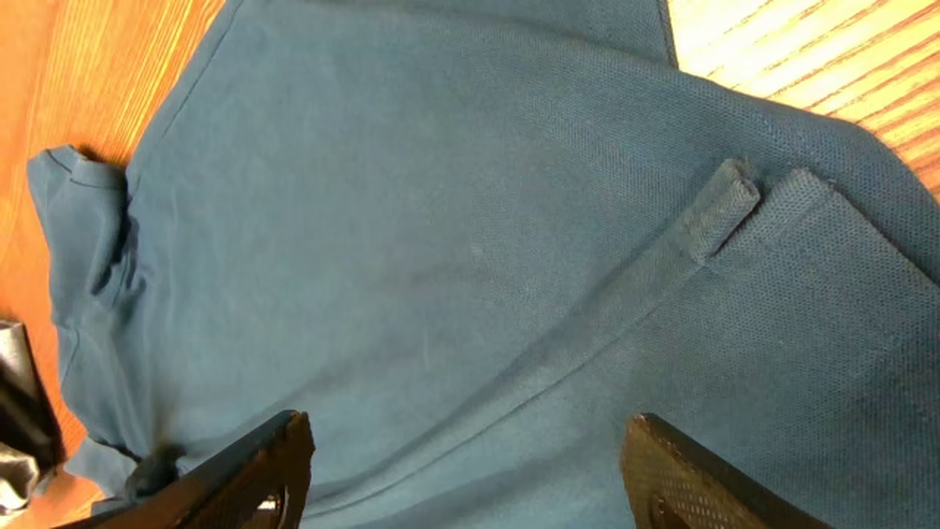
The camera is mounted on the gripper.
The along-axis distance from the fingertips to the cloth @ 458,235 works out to 13.7cm.
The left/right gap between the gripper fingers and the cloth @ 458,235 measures 0.4cm left.
